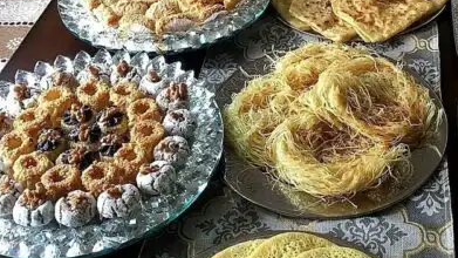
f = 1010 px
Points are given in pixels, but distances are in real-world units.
What is the Euclidean distance between pixel (334, 89) and pixel (60, 225)? A rough figure will do.

0.4 m.

closer one? pixel (109, 18) / pixel (60, 225)

Pixel (60, 225).

In this photo, does the round silver platter near (313, 205) lie less than 2 m from the point the shot was taken from?

Yes.

